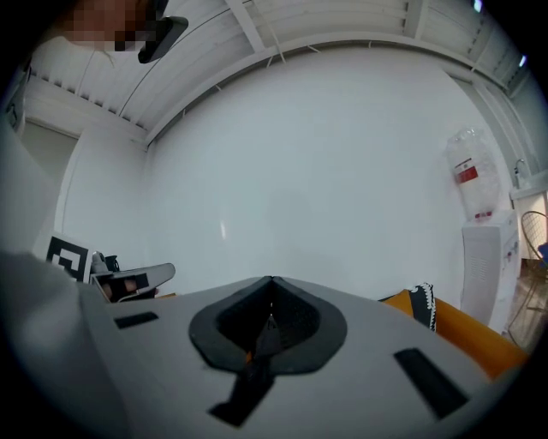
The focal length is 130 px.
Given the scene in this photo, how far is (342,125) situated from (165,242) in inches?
62.94

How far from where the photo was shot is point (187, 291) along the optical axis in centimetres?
82.9

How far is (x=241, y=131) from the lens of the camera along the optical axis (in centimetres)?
82.0

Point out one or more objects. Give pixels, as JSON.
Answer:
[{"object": "red label", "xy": [470, 176]}]

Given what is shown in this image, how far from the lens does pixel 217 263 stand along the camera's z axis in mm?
758

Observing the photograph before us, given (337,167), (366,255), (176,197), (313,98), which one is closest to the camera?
(366,255)

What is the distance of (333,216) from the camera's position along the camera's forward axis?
0.58m

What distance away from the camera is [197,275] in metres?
0.80

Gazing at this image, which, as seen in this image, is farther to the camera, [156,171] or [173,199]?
[156,171]

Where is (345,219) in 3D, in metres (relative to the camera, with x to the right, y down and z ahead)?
(0.341, 0.014, 0.566)

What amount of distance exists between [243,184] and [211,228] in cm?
35.2

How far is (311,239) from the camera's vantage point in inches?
23.90

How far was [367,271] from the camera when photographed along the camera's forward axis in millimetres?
506

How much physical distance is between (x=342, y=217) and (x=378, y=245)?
0.22 meters

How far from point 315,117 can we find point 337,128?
0.523 feet

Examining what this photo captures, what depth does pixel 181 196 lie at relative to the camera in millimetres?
931

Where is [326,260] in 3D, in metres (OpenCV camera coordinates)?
(0.254, 0.211, 0.574)
